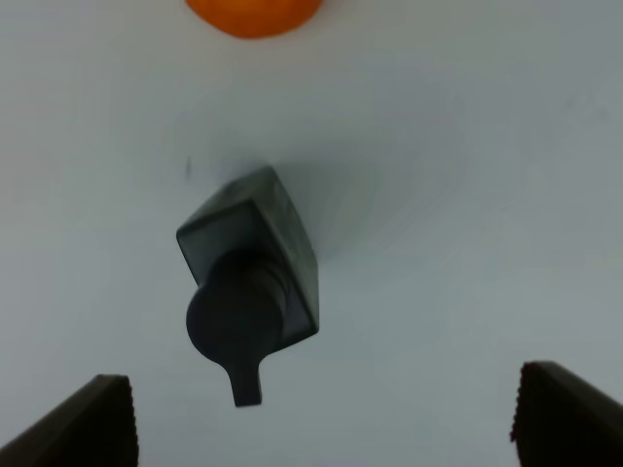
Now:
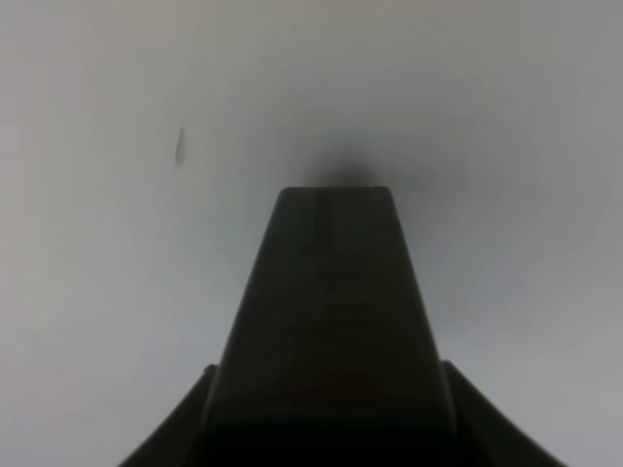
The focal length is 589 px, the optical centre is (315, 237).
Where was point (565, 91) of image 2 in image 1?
[405, 120]
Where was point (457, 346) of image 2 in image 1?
[367, 276]
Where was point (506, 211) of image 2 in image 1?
[384, 189]
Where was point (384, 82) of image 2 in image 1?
[309, 121]
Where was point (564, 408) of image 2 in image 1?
[436, 311]
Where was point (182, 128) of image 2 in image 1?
[199, 153]
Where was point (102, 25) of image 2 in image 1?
[153, 99]
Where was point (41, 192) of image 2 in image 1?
[114, 197]
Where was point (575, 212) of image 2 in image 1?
[422, 187]
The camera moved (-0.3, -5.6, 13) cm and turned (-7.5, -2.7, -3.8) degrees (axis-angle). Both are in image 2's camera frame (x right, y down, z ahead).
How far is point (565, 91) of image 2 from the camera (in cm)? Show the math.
Match in image 1: (405, 120)
Lens distortion: small
Corrected for the turn = (405, 120) rotated by (7.5, 2.7, 3.8) degrees = (448, 43)
Shift in x = 448 - 565 = -117 px
Pixels from centre = 448 - 315 = 133 px
Depth = (focal length * move right - pixels from centre * move ahead) / shift = (589 * (-0.3) - 133 * 13) / (-117) = (-176.7 - 1729) / (-117) = -1905.7 / (-117) = 16.3 cm
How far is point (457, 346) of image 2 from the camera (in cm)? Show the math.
Match in image 1: (367, 276)
Lens distortion: small
Corrected for the turn = (367, 276) rotated by (7.5, 2.7, 3.8) degrees = (395, 203)
Shift in y = 203 - 346 = -143 px
Pixels from centre = 203 - 237 = -34 px
Depth = (focal length * move down - pixels from centre * move ahead) / shift = (589 * (-5.6) - (-34) * 13) / (-143) = (-3298.4 - (-442)) / (-143) = -2856.4 / (-143) = 20.0 cm
